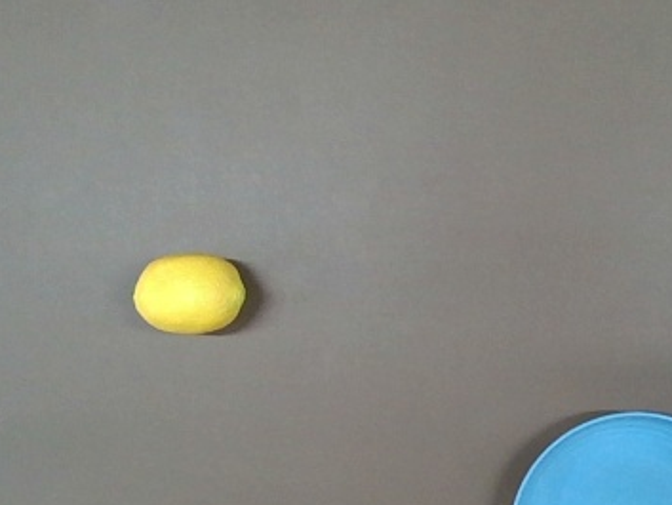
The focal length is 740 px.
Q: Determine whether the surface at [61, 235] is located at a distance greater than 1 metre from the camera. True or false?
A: False.
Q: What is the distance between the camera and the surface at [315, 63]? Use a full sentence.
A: From the viewpoint of this photo, the surface at [315, 63] is 0.623 metres away.
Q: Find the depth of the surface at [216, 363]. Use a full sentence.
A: Seen from the camera, the surface at [216, 363] lies at a depth of 0.624 metres.
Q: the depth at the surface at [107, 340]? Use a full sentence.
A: Measured from the camera, the surface at [107, 340] is 0.638 metres away.
